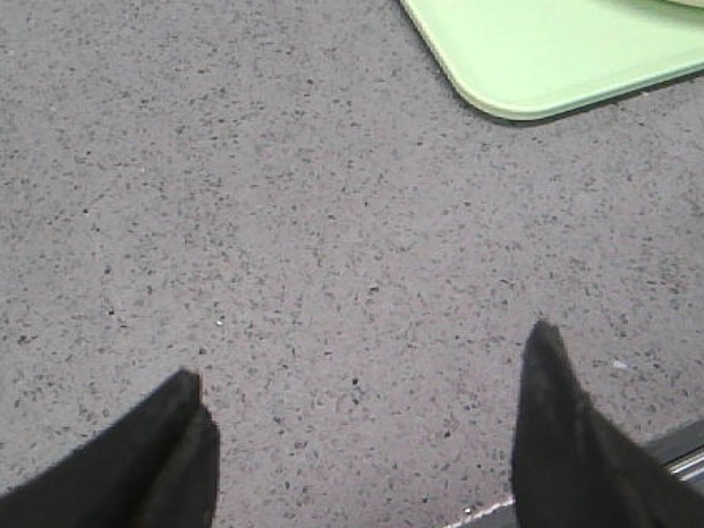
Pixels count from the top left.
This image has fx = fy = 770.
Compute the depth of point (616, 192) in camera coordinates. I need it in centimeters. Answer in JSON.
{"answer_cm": 35.0}
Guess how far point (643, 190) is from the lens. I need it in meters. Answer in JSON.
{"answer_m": 0.350}
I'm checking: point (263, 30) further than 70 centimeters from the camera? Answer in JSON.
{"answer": false}
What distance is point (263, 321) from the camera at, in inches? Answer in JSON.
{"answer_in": 12.2}
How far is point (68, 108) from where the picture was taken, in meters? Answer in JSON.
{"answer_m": 0.369}
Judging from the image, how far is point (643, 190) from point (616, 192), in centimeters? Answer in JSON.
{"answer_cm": 1.3}
